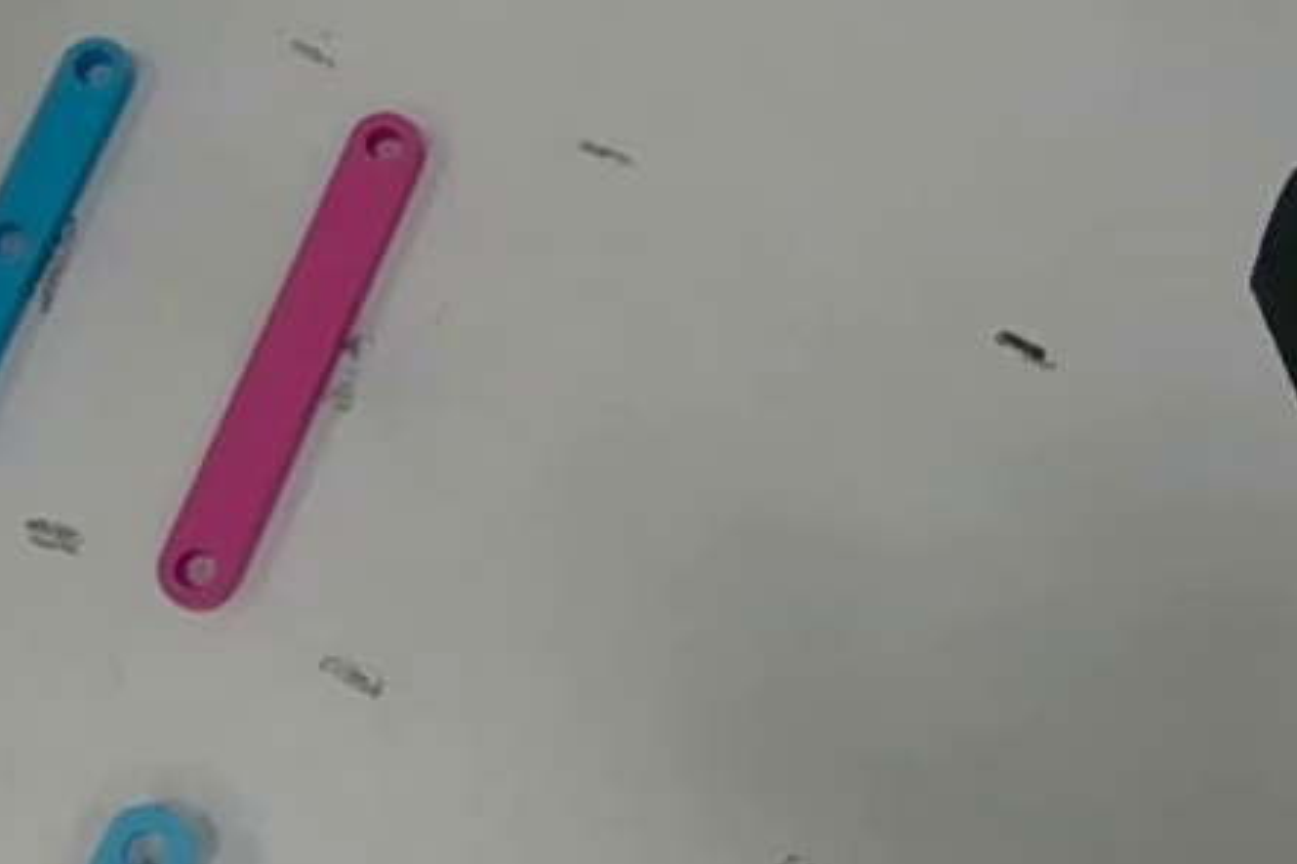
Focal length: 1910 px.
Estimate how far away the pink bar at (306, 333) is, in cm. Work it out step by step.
Real span ~ 12.8 cm
Endpoints: (185, 604), (403, 117)
Span in the image = sqrt((403 - 185)**2 + (604 - 117)**2) = 534 px
Distance from the camera = focal length * real span / span in the image = 1910 * 12.8 / 534 = 45.8 cm
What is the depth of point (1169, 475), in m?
0.41
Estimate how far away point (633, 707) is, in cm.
40.5
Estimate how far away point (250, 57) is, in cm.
48.3
